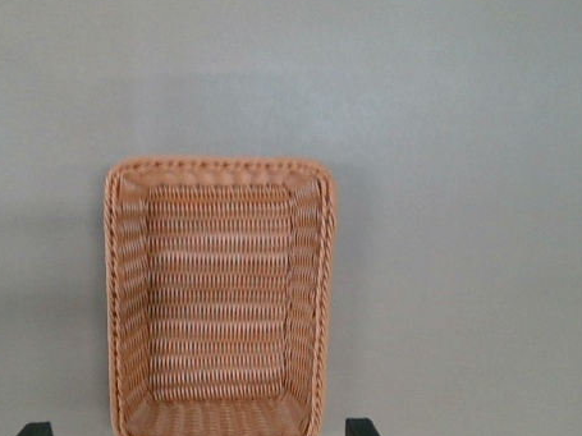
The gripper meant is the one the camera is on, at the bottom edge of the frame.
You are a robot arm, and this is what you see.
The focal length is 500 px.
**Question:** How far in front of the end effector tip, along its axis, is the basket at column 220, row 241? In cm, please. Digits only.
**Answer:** 43

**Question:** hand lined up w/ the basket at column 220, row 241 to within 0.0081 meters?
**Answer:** No

